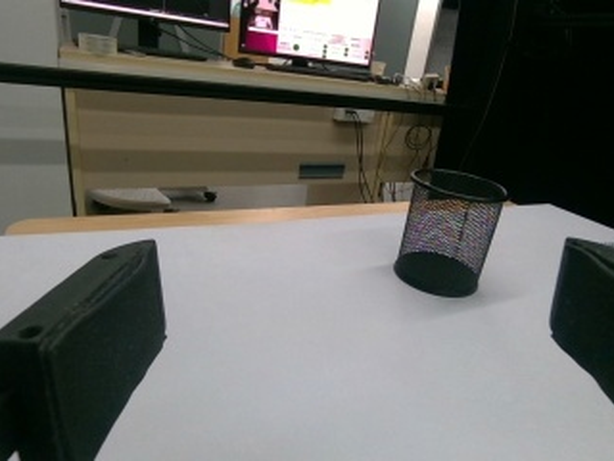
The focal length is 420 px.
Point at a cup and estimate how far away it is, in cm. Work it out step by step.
Pixel: (448, 246)
Opposite edges: (407, 219), (489, 246)
Apparent size = √((489 - 407)² + (246 - 219)²) = 86 px
Physical size ≈ 7.6 cm
Depth = focal length × physical size / apparent size = 420 × 7.6 / 86 = 37.1 cm
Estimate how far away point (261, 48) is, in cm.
174.2
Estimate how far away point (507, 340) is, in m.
0.33
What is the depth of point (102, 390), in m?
0.07
